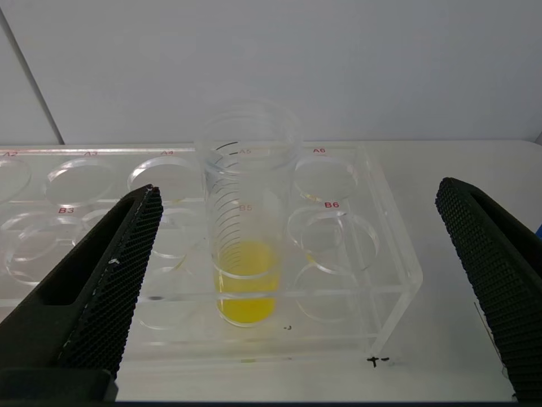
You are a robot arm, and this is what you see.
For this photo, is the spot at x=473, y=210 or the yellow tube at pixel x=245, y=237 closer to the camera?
The nearer to the camera, of the spot at x=473, y=210 and the yellow tube at pixel x=245, y=237, is the spot at x=473, y=210.
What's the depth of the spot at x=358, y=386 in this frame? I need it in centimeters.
The spot at x=358, y=386 is at a depth of 18 centimeters.
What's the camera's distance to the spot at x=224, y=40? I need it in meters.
Along the camera's viewing axis, the spot at x=224, y=40 is 0.24 meters out.
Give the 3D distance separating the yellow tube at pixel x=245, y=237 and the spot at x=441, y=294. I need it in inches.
The segment joining the yellow tube at pixel x=245, y=237 and the spot at x=441, y=294 has a length of 5 inches.
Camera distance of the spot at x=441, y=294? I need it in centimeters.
The estimated depth of the spot at x=441, y=294 from the camera is 21 centimeters.
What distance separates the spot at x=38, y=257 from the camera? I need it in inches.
The distance between the lens and the spot at x=38, y=257 is 8 inches.
